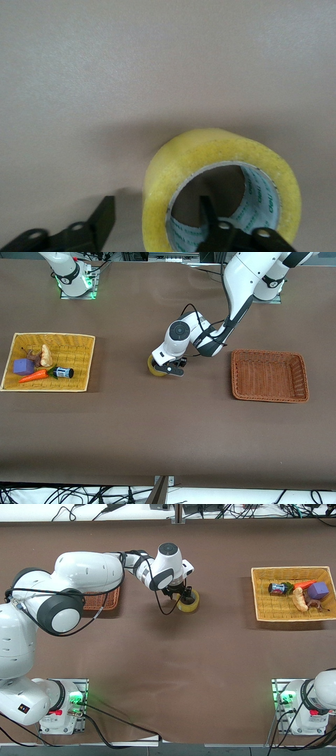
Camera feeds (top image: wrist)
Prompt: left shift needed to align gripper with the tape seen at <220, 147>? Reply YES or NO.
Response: NO.

